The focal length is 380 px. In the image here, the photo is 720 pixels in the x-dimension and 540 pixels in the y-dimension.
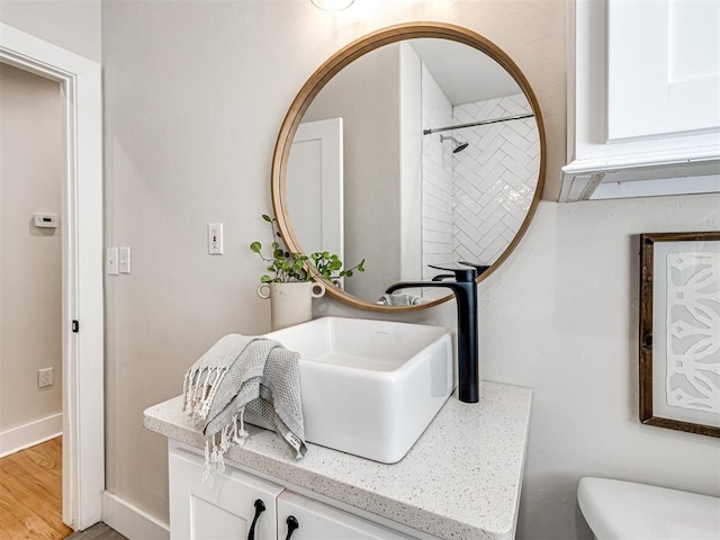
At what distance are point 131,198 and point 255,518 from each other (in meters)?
1.45

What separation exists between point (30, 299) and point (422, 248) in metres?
2.67

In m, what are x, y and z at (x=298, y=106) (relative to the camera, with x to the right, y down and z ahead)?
(-0.19, -0.50, 1.17)

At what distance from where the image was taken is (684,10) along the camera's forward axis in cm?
49

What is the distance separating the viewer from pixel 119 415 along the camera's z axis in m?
1.68

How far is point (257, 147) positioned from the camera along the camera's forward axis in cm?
128

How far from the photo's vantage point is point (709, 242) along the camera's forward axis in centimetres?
73

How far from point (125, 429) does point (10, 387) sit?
1.34 metres

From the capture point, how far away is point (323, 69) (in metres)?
1.12

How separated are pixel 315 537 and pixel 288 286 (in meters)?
0.60

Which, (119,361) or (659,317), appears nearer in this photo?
(659,317)

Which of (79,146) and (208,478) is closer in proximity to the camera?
(208,478)

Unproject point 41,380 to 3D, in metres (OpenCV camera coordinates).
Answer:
(-2.07, 0.72, 2.50)

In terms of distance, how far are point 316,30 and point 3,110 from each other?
2360 mm

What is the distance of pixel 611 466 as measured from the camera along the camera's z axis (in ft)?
2.72

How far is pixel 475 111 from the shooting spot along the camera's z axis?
0.95 meters

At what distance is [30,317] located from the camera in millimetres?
2441

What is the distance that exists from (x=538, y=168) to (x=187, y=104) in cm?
127

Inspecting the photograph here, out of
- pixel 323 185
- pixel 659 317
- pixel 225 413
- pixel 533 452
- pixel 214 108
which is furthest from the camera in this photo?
pixel 214 108

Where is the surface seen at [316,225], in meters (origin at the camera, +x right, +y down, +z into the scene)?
(-0.13, -0.14, 1.18)

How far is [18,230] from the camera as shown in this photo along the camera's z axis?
7.82 ft

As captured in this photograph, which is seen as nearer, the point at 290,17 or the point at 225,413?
the point at 225,413

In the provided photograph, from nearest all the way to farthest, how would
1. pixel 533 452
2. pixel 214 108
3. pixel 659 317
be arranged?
pixel 659 317 < pixel 533 452 < pixel 214 108
